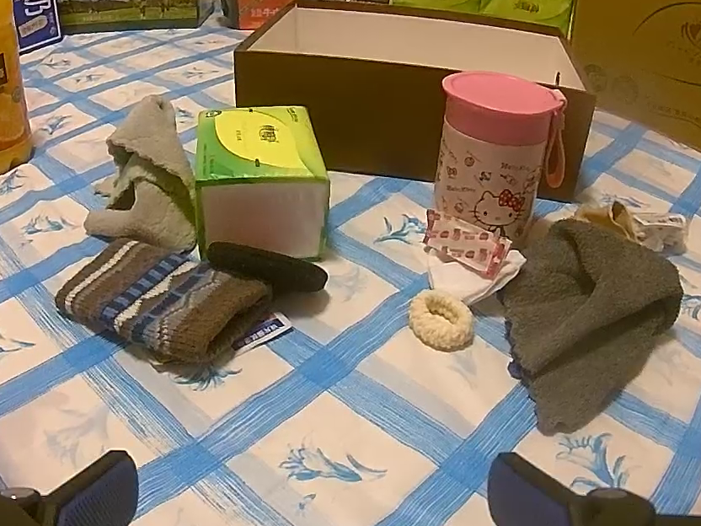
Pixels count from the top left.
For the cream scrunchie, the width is 5.1cm.
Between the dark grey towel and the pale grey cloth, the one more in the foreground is the dark grey towel.
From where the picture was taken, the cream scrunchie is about 44.6cm away.
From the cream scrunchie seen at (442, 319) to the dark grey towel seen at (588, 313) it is 10.8cm.
